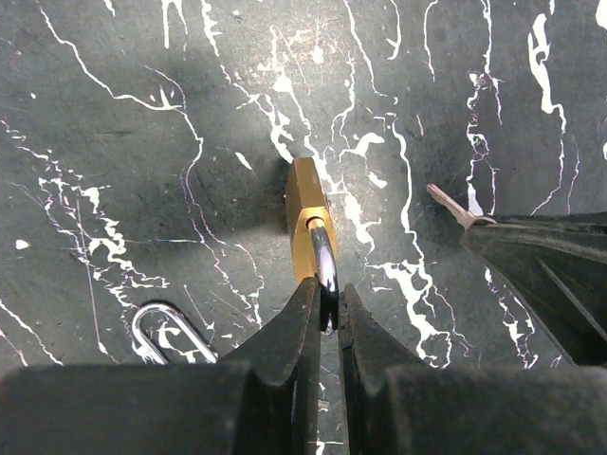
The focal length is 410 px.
depth from camera for pixel (502, 352)
Answer:
0.271 metres.
What's the range from the camera to pixel (437, 77)?
Answer:
0.203 metres.
the depth at pixel (397, 145)?
Answer:
0.210 metres.
Given pixel (573, 336) and pixel (538, 184), return the one farther from the camera.
Answer:
Pixel (538, 184).
I'd like the distance from the camera to pixel (13, 75).
Answer:
0.168 metres.
What's the distance to pixel (107, 34) from the camera position?
Answer:
0.170 metres.
